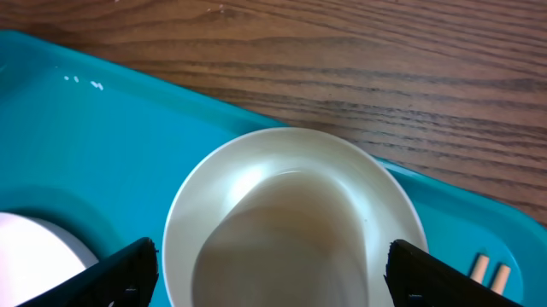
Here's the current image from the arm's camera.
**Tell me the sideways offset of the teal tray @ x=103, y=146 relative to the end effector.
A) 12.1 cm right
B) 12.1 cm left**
B)

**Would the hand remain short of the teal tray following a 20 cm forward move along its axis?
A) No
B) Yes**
A)

